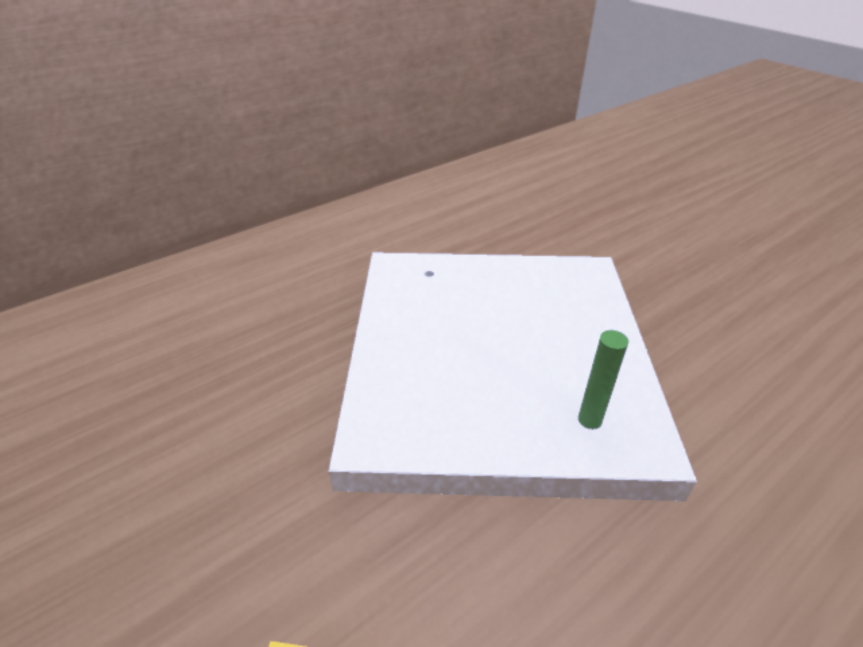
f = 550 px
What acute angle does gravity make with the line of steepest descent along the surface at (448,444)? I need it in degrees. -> Around 90 deg
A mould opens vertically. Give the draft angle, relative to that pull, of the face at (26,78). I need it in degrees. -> Around 0 deg
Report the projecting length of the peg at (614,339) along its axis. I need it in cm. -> Around 5.0 centimeters
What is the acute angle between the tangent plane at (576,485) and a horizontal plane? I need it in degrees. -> Around 90 deg
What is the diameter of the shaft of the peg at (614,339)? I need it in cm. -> Around 1.1 centimeters
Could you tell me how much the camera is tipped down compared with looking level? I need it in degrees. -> Around 41 deg
